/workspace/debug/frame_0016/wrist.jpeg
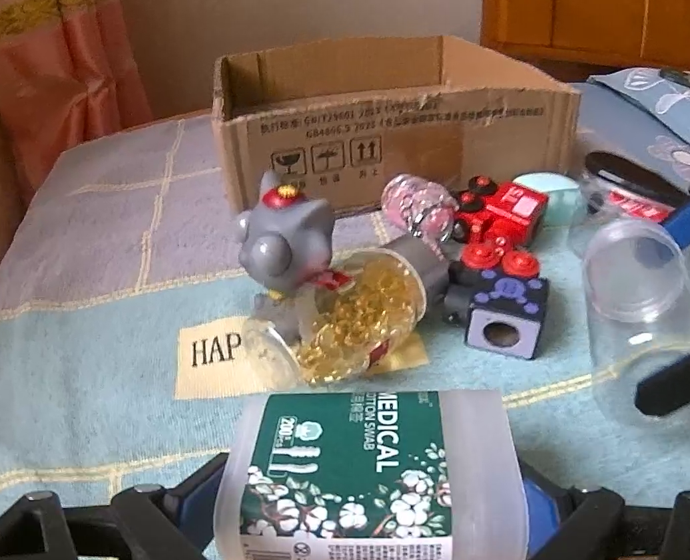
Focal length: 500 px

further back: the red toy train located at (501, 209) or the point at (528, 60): The point at (528, 60).
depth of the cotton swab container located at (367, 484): 0.114 meters.
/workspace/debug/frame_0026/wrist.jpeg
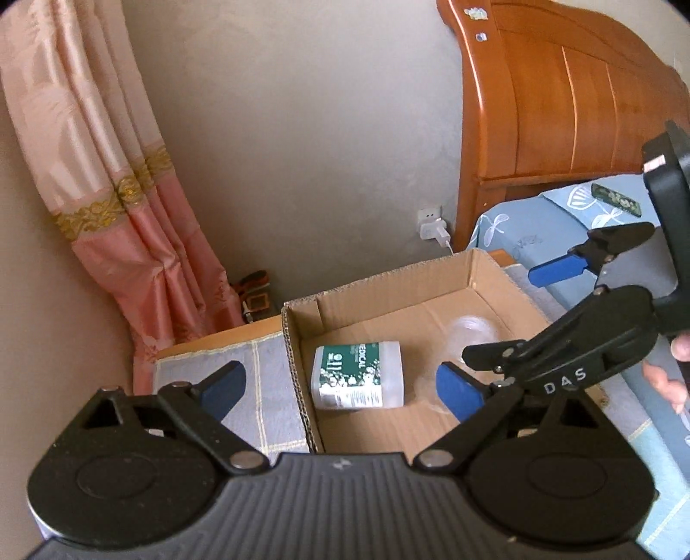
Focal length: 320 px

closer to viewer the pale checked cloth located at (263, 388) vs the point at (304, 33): The pale checked cloth located at (263, 388).
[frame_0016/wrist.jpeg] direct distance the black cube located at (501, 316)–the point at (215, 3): 0.939 meters.
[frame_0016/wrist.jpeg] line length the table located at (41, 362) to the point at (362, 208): 0.221 meters.
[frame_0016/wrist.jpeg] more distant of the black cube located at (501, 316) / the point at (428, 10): The point at (428, 10).
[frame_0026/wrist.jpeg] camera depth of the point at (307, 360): 0.355 meters.
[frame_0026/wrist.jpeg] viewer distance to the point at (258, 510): 0.044 meters.
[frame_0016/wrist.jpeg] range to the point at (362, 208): 0.328 meters.
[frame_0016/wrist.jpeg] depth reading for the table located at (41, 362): 0.238 meters.
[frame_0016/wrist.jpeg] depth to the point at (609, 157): 0.283 meters.
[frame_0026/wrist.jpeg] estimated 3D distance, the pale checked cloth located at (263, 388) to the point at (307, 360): 0.061 meters.
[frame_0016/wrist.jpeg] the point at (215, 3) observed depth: 0.870 meters.
